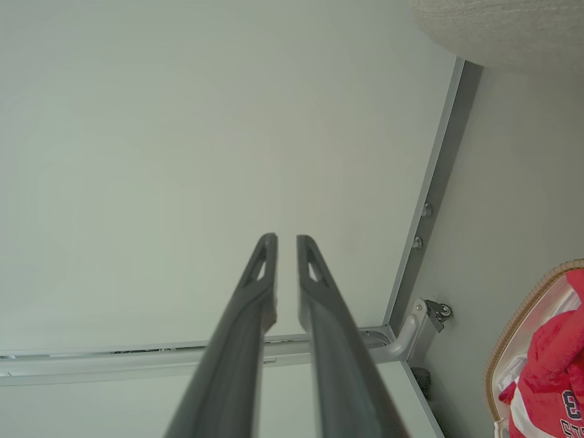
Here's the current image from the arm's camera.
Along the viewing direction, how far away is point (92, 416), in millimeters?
639

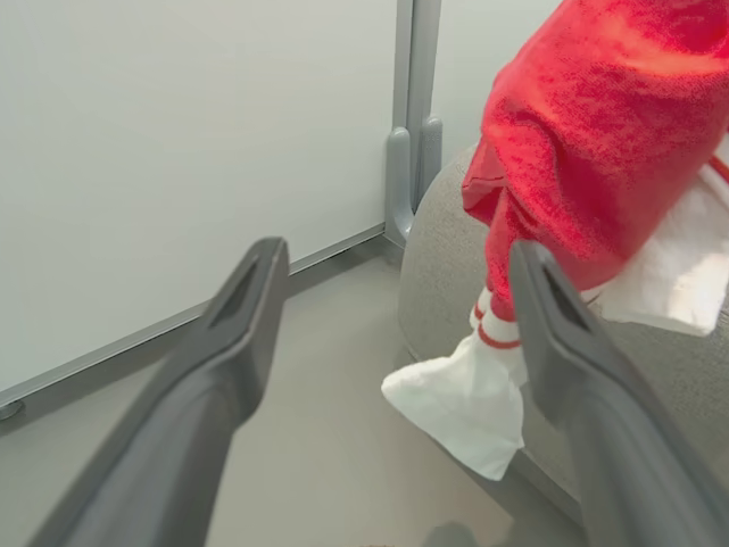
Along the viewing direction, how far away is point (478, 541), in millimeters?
574

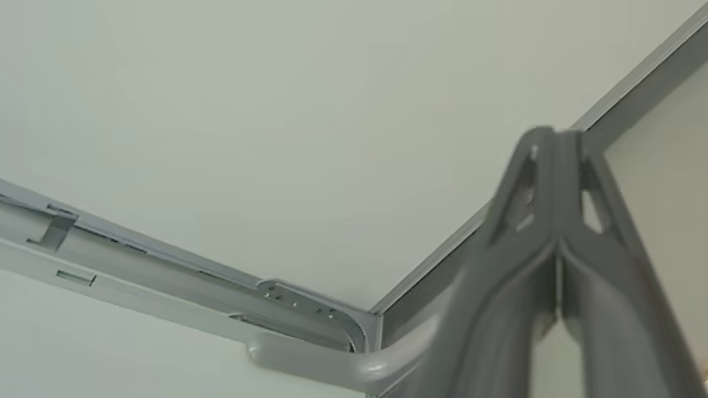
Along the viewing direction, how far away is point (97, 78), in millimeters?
751

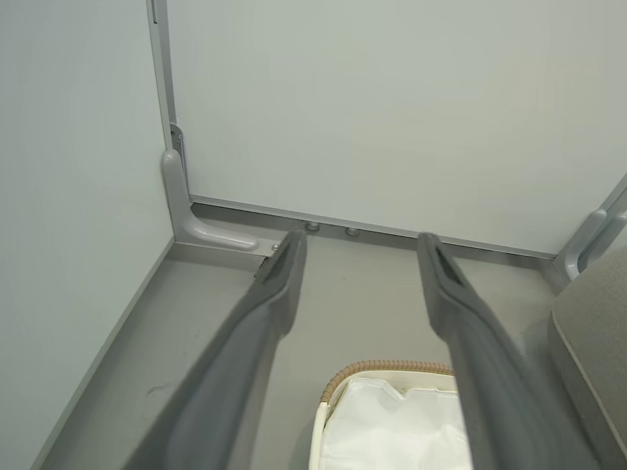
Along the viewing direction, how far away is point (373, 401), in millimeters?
427

